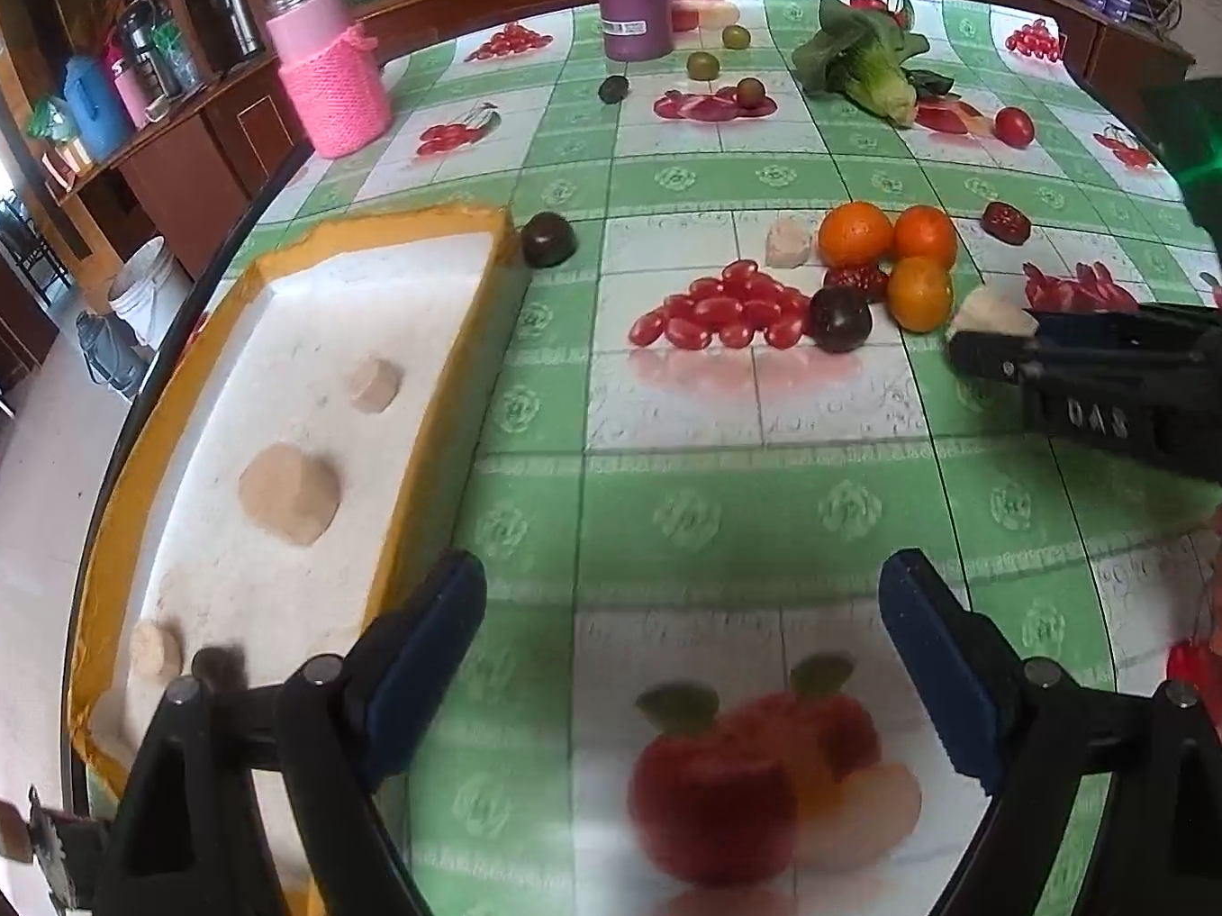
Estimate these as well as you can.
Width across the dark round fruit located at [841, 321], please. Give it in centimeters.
2.6 cm
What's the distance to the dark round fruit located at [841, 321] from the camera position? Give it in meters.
0.211 m
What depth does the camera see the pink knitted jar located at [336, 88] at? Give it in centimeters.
32.1 cm
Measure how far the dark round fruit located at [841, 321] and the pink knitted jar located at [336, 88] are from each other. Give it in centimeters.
41.2 cm
